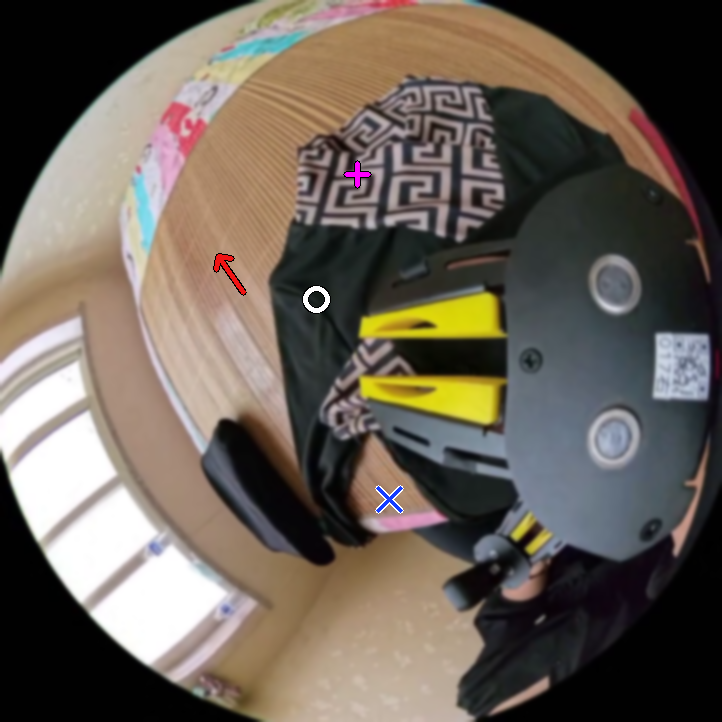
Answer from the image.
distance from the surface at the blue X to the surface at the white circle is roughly 27 cm
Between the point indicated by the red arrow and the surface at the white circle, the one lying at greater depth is the point indicated by the red arrow.
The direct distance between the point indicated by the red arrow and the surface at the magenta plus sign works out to 23 cm.
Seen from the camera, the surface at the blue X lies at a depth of 25 cm.
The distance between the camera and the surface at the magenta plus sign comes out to 13 cm.
